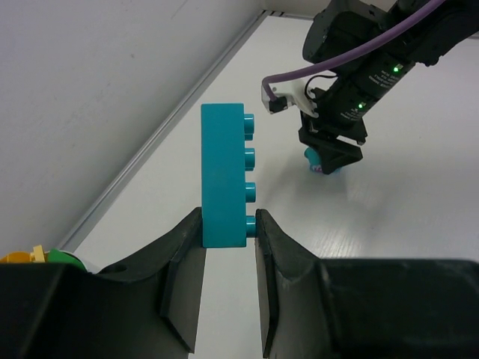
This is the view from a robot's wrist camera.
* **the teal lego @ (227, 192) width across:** 2 cm
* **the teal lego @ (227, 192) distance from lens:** 13 cm
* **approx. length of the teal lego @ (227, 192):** 6 cm
